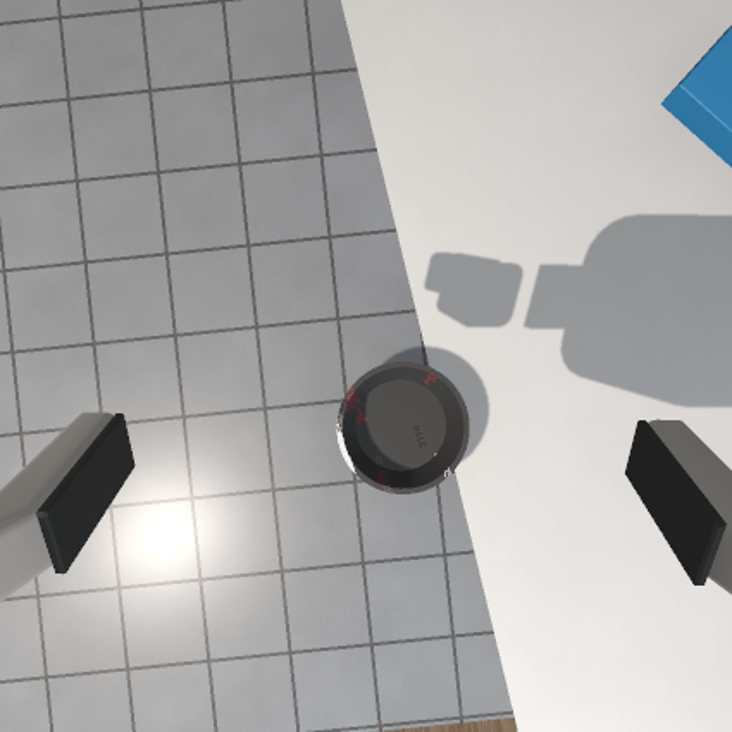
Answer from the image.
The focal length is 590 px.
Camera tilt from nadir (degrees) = 3
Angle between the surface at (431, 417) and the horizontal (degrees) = 0
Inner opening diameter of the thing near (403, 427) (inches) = 2
